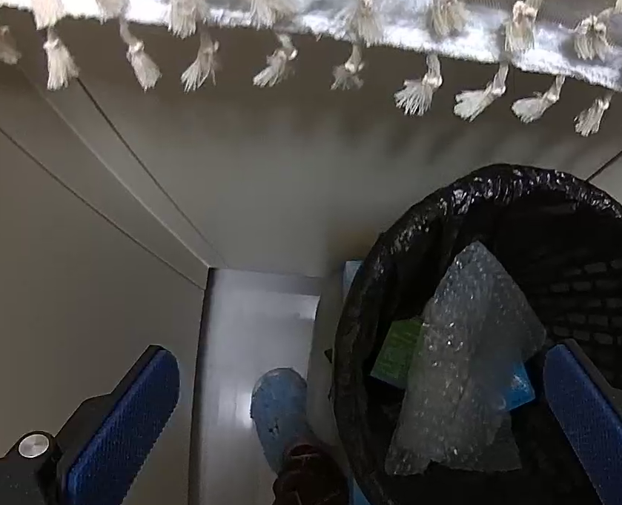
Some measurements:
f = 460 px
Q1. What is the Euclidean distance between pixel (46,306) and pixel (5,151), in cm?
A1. 14 cm

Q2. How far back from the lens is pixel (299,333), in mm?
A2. 892 mm

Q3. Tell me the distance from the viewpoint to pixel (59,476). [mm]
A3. 66 mm

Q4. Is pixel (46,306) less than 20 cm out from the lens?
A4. No

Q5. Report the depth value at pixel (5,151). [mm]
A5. 258 mm

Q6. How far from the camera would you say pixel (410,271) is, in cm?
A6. 31 cm

